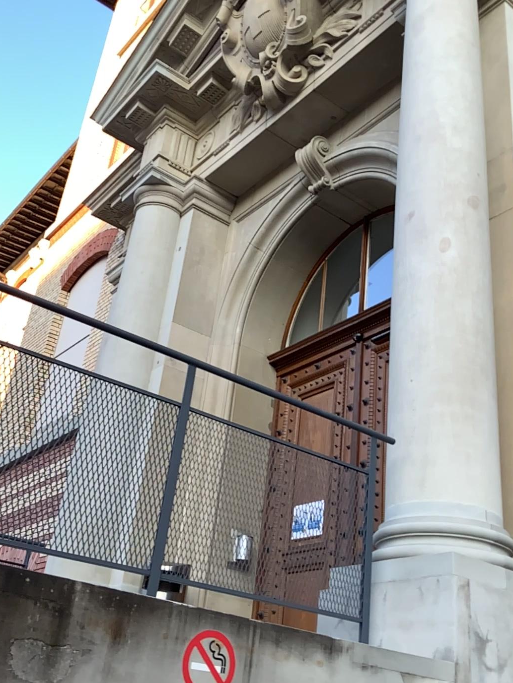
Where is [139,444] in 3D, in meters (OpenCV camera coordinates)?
(-0.45, 0.39, 3.08)

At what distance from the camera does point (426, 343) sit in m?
4.20

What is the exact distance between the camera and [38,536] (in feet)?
9.00

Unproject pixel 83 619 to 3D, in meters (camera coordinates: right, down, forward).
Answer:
(-0.49, 0.80, 2.32)

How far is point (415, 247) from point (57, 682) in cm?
310

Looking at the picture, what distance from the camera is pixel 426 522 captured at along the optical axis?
3753 mm

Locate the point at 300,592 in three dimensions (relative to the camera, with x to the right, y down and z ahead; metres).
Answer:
(0.19, 1.07, 3.39)

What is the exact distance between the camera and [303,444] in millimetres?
3603

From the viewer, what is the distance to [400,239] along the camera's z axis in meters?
4.60

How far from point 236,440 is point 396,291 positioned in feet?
5.11

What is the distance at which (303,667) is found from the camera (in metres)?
2.75

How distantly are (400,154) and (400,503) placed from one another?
7.28ft

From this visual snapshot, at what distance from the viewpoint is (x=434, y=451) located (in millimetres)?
3923

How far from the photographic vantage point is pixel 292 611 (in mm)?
3293

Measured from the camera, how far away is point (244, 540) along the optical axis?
3.28 metres

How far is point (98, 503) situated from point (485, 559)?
179 cm
